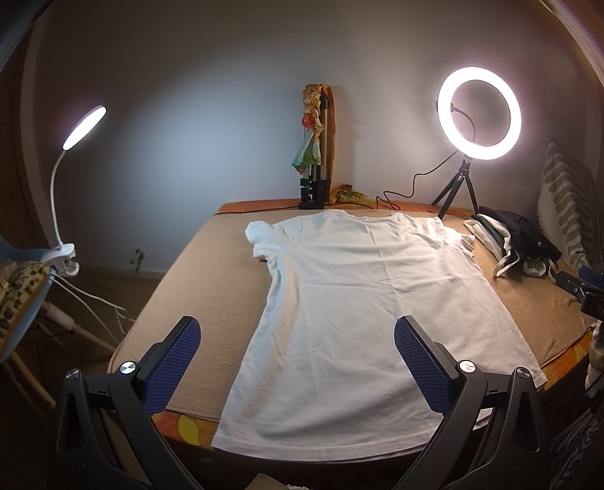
The extra depth of the point at (x=201, y=203) over the white T-shirt seen at (x=359, y=301) is 13 inches.
The straight-line distance between the point at (x=317, y=423) and the white T-shirt seen at (x=359, y=301) is 7 inches.
Of the point at (x=402, y=73) and the point at (x=295, y=365), the shallower in depth is the point at (x=295, y=365).
The point at (x=203, y=238) appears at a camera distance of 19 inches.
The vector from the point at (x=402, y=73) to the point at (x=295, y=365) has a length of 25 inches.
In this image, the depth of the point at (x=186, y=132) is roughly 20 inches.
The nearer to the camera, of the point at (x=317, y=423) and the point at (x=325, y=126), is the point at (x=317, y=423).
